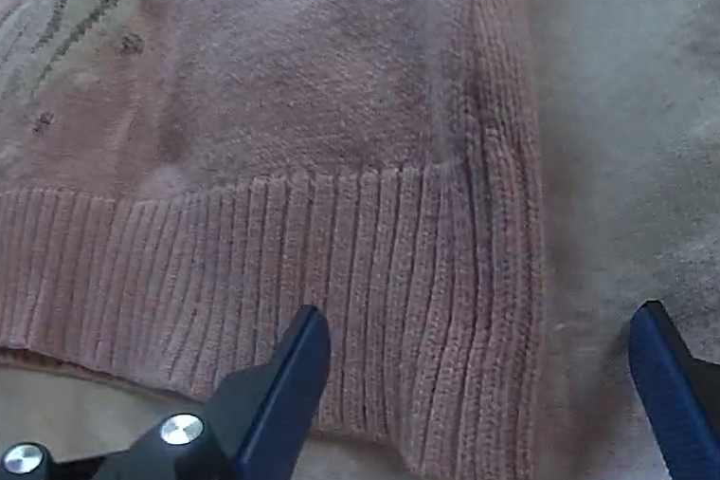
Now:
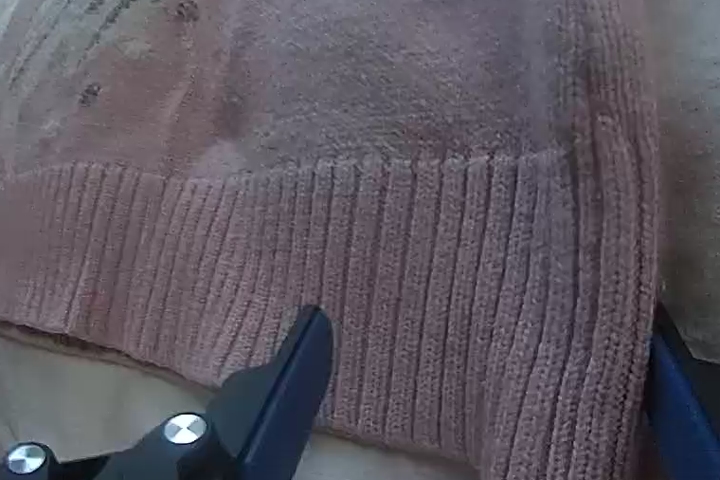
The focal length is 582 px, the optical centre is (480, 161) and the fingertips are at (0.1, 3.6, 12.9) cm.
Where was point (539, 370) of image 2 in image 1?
[450, 350]
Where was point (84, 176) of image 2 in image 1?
[40, 201]
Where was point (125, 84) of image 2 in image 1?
[76, 114]
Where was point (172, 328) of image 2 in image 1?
[125, 339]
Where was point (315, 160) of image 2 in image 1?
[251, 179]
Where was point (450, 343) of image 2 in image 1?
[369, 334]
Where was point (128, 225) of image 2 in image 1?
[81, 245]
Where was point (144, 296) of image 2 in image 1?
[98, 310]
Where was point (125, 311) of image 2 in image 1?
[81, 325]
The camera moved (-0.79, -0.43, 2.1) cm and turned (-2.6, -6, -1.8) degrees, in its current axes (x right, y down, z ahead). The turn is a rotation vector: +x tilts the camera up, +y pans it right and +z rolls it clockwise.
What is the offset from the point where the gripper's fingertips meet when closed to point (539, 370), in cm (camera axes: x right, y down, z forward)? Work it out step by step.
Match in image 1: (450, 350)
Lens distortion: small
Corrected for the turn = (450, 350) rotated by (2.6, 6, 1.8) degrees = (506, 321)
Parallax in y = 321 - 370 = -49 px
Pixels from centre = 321 - 161 = 160 px
Depth = (focal length * move down - pixels from centre * move ahead) / parallax = (582 * (-0.43) - 160 * 2.1) / (-49) = (-250.26 - 336) / (-49) = -586.26 / (-49) = 12.0 cm
Right of the camera: about 1.3 cm
Down from the camera: about 4.5 cm
Offset = (right, down, depth) - fingertips = (1.3, 4.5, 12.0) - (0.1, 3.6, 12.9) = (1.2, 0.9, -0.9) cm
Would closing now pinch that exact spot? yes
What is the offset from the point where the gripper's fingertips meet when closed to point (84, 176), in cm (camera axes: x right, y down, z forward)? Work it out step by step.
Match in image 1: (40, 201)
Lens distortion: too large to triangulate
Depth by eye: about 21.6 cm
Right of the camera: about -17.7 cm
Down from the camera: about 0.7 cm
Offset = (right, down, depth) - fingertips = (-17.7, 0.7, 21.6) - (0.1, 3.6, 12.9) = (-17.8, -2.9, 8.7) cm
Would closing now pinch that exact spot? no
